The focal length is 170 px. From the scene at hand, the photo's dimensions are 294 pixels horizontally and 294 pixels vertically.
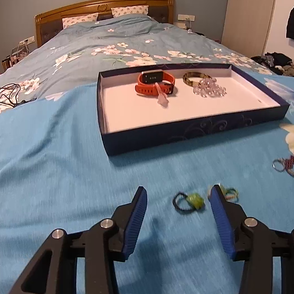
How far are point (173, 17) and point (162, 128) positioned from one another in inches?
96.23

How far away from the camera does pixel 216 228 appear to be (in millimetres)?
125

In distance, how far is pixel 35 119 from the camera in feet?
0.808

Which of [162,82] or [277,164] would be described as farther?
[162,82]

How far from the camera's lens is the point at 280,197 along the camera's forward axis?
136 millimetres

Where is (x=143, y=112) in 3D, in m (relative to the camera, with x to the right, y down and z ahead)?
(-0.006, -0.050, 0.246)

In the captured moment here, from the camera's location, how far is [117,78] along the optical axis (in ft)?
1.011

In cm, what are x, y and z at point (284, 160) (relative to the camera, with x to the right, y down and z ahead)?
(17.5, 1.8, 17.1)

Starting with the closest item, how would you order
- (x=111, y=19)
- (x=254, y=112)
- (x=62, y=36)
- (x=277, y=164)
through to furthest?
(x=277, y=164), (x=254, y=112), (x=62, y=36), (x=111, y=19)

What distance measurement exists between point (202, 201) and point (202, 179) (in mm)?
28

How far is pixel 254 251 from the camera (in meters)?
0.050

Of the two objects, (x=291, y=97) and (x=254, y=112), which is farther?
(x=291, y=97)

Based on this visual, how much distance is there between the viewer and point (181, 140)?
0.660ft

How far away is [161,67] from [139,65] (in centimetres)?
25.3

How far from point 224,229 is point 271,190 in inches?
4.45

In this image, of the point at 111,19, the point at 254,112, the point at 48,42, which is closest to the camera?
the point at 254,112

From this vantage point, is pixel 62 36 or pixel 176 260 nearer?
pixel 176 260

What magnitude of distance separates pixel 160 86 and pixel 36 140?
205 mm

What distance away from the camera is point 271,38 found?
1.291 meters

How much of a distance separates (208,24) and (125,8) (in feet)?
4.229

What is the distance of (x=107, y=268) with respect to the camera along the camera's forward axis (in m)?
0.052

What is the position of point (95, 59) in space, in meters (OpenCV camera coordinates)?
(-0.200, -0.309, 0.551)

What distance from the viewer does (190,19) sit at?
1912mm
